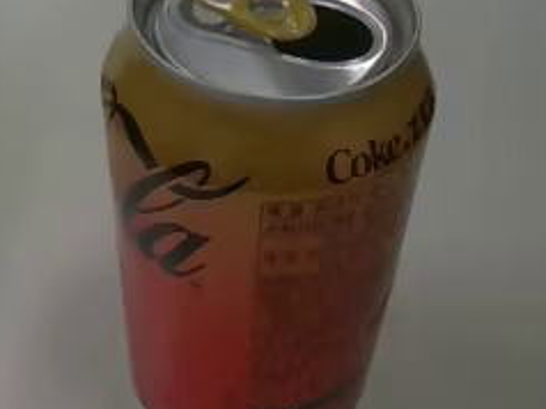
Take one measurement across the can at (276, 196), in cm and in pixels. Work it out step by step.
Physical span ≈ 5.9 cm
Opposite edges: (115, 196), (411, 196)
Span in the image = 411 - 115 = 296 px
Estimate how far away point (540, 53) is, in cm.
36.8
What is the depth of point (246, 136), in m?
0.15
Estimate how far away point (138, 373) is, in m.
0.23
